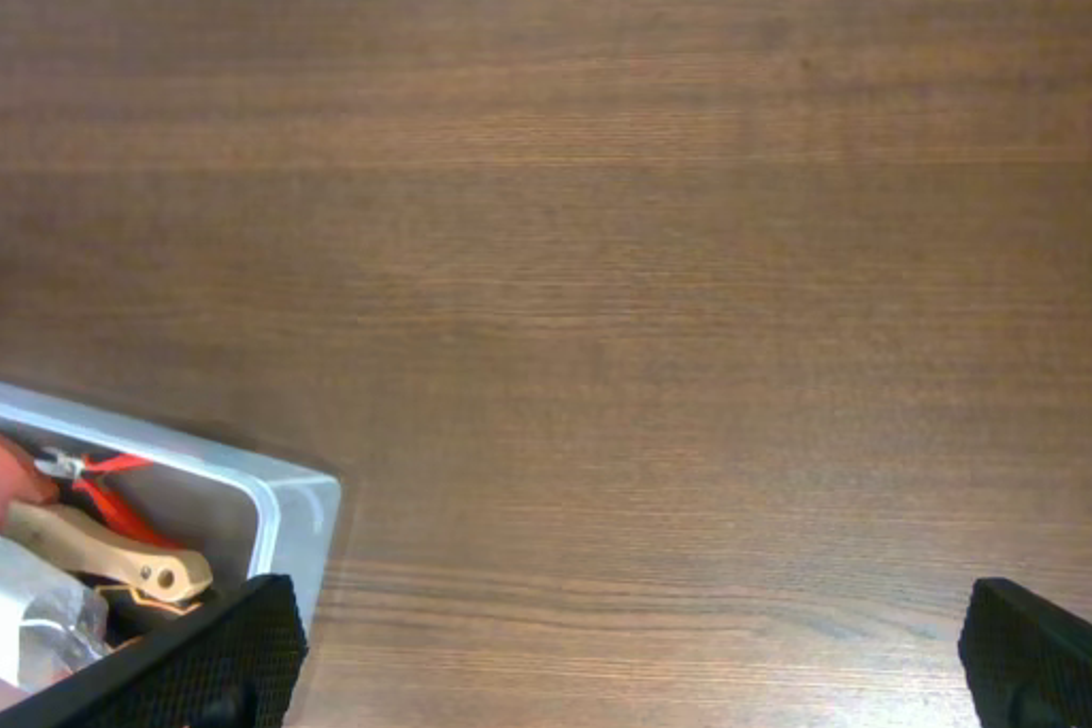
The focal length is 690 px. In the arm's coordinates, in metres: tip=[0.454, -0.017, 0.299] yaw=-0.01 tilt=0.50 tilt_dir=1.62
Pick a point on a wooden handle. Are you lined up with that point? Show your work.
Wooden handle: pixel (56, 531)
Spot straight below the gripper: (643, 454)
Error right in the image ≈ -0.333 m
Error up in the image ≈ -0.045 m
Image right, in the arm's axes = (cos(yaw), sin(yaw)) = (cos(-0.01), sin(-0.01)) = (1.000, -0.010)
Image up, in the arm's axes = (-sin(yaw), cos(yaw)) = (0.010, 1.000)
Move = error right · image right + error up · image up = -0.333 · (1.000, -0.010) + (-0.045) · (0.010, 1.000) = (-0.333, -0.042) m
Goal = tip + move = (0.454, -0.017) + (-0.333, -0.042) = (0.121, -0.059) m
Length of the move = √((-0.333)² + (-0.042)²) = 0.336 m
Lined up (within 0.02 m)? 0.336 ≥ 0.02, so no
